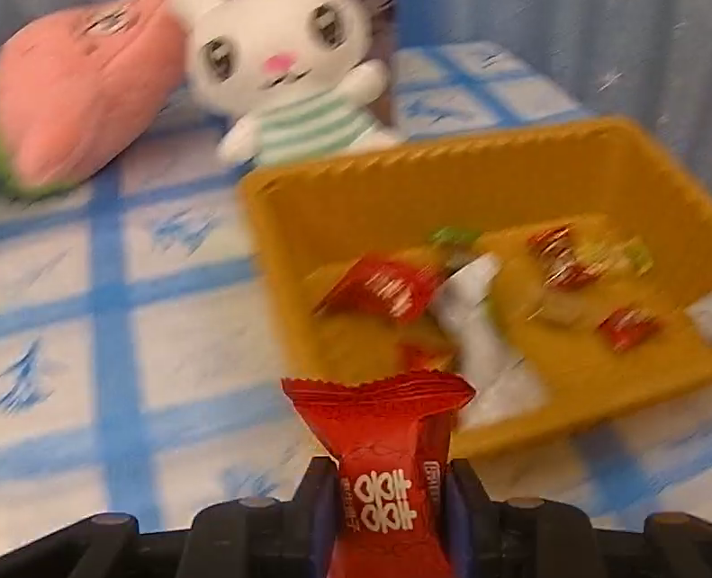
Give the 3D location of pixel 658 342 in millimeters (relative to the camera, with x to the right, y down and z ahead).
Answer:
(182, 32, 376)

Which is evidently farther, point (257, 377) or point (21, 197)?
point (21, 197)

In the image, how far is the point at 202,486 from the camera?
31.5 cm

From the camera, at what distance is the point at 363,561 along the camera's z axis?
5.20 inches

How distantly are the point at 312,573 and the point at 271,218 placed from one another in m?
0.283

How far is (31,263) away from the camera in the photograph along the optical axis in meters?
0.444

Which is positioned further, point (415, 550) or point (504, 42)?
point (504, 42)

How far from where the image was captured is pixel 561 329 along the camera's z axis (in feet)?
1.263

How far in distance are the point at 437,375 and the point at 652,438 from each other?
0.238 meters

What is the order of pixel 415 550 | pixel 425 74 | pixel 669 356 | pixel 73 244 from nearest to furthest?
pixel 415 550 → pixel 669 356 → pixel 73 244 → pixel 425 74

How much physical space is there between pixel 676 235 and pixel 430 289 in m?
0.167

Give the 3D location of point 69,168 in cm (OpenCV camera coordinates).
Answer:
(-20.4, -8.6, 44.2)

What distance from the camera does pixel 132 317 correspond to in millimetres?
402

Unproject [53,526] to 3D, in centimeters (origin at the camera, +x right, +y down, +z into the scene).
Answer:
(-15.1, 11.6, 29.4)

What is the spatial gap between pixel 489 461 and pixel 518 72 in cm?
48.6

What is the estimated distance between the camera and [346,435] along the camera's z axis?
0.144m

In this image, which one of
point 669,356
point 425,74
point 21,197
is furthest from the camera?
point 425,74

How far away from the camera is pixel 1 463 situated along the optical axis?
31.9 centimetres

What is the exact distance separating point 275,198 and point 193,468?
0.162 meters

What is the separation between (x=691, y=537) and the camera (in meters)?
0.082

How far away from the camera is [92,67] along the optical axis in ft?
1.526

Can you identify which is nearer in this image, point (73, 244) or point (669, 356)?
point (669, 356)
